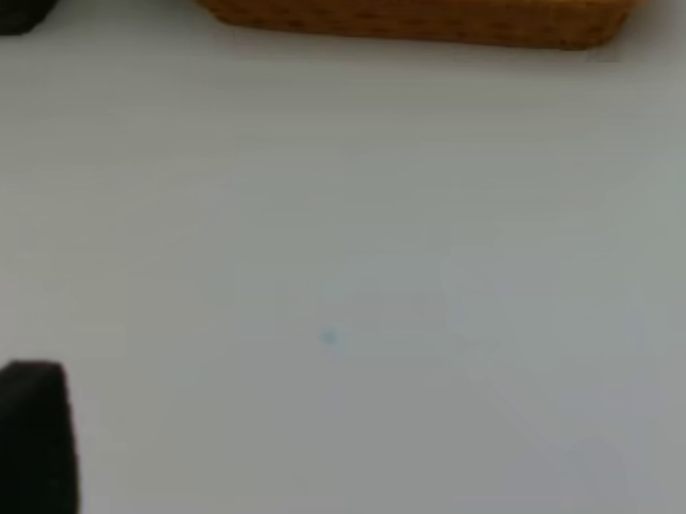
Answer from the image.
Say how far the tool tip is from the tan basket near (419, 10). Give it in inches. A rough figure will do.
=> 17 inches
